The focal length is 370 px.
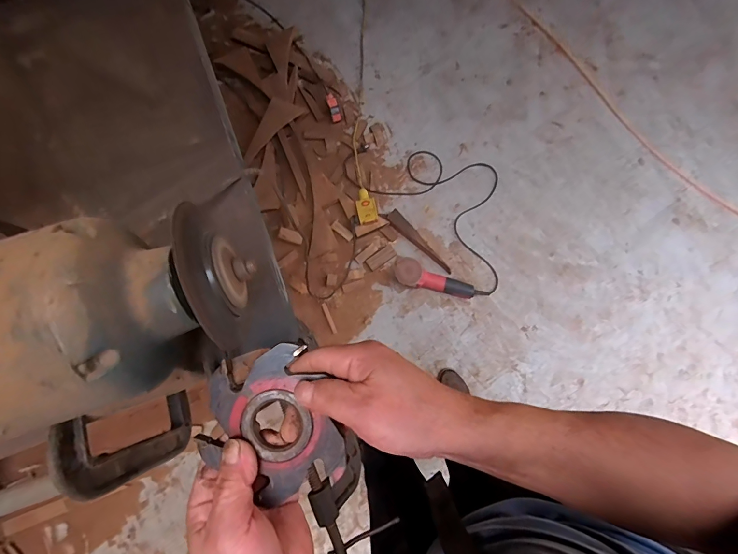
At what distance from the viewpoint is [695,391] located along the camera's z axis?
1.226 metres

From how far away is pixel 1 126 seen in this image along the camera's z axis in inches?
18.60

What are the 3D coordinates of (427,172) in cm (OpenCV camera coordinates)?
(21.5, -38.7, 135.9)

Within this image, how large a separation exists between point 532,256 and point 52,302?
1341mm

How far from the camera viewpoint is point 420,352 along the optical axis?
1.244 m

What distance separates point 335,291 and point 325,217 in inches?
10.46

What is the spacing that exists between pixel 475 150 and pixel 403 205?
336 millimetres

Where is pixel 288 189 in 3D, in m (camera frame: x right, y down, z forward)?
(-0.290, -0.314, 1.314)

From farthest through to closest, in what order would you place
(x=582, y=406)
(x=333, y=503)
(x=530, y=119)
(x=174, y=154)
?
(x=530, y=119) > (x=582, y=406) > (x=174, y=154) > (x=333, y=503)

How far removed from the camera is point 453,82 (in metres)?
1.413

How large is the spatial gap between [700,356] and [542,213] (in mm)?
697

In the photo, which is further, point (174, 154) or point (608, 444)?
point (174, 154)

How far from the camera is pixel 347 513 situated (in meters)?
1.187

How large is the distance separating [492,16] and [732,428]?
5.520 ft

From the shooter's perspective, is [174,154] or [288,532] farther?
[174,154]

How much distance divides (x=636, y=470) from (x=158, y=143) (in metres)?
0.586

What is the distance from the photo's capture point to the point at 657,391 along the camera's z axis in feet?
3.978

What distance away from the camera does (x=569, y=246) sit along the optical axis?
1.314m

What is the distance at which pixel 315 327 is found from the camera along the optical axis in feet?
4.166

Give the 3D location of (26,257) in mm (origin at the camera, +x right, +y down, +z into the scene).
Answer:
(-210, -12, 225)

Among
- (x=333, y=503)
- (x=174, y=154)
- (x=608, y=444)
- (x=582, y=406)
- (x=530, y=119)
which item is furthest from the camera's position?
(x=530, y=119)

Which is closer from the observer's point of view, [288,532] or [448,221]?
[288,532]

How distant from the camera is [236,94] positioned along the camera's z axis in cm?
139.1
